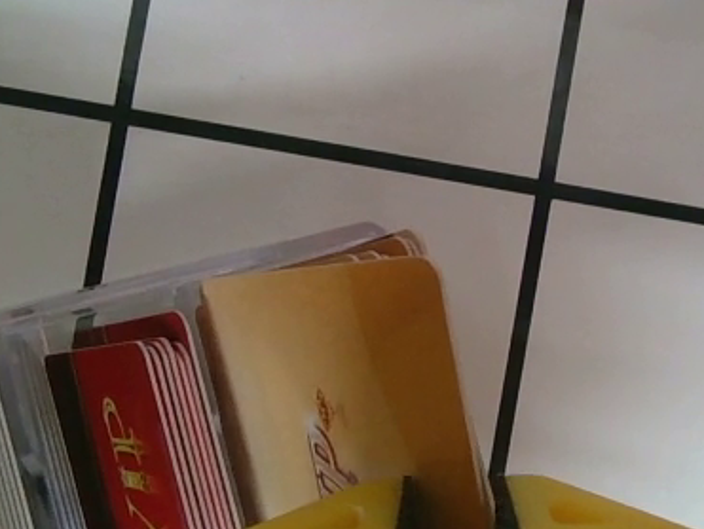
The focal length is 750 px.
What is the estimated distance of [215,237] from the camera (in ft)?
0.584

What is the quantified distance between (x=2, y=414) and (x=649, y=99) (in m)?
0.146

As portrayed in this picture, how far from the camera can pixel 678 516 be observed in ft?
0.563

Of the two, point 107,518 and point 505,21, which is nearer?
point 107,518

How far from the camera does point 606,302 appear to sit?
17.1 cm

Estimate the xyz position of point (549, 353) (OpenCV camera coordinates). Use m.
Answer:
(0.046, 0.021, 0.173)

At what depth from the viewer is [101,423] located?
0.130 metres

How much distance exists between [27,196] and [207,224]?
4.2 cm

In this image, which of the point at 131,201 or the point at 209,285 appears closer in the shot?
the point at 209,285

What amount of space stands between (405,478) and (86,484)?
2.64 inches

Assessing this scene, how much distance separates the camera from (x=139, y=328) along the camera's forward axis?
0.410ft

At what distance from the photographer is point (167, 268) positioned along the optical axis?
7.05 inches

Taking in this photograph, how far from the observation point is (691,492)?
0.171m

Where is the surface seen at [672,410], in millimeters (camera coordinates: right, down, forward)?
(76, 35, 171)

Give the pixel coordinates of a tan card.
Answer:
[338, 406]

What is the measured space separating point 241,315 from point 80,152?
0.289 feet

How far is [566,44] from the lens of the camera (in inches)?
6.70
